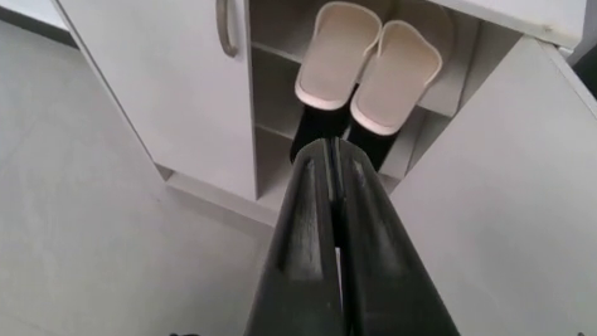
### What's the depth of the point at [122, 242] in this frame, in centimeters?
116.1 cm.

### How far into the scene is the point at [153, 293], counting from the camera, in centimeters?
111.4 cm.

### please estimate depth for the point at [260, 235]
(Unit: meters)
1.176 m.

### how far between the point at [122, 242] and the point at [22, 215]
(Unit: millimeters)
308 mm.

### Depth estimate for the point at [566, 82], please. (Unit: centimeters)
33.6 cm.

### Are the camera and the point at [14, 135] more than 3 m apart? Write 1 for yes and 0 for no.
0

